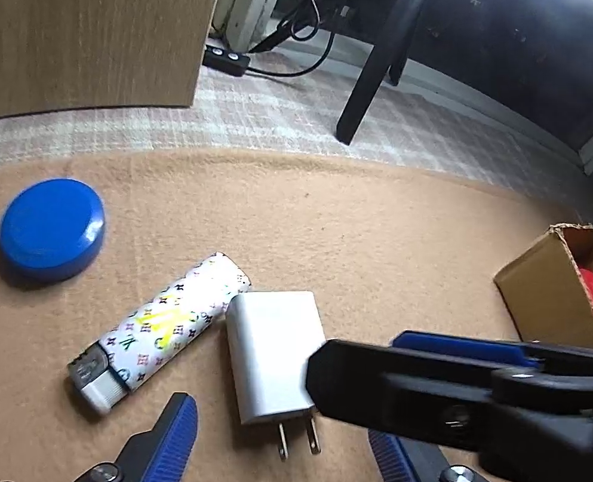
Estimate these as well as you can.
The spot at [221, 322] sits 5.7in from the camera.
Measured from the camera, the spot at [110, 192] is 6.4in away.
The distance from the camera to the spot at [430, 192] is 10.7in.
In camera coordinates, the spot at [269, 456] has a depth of 4.7in.
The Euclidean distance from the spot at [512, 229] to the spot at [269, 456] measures 11.7in.
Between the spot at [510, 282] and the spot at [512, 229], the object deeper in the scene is the spot at [512, 229].
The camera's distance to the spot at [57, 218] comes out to 5.2in.
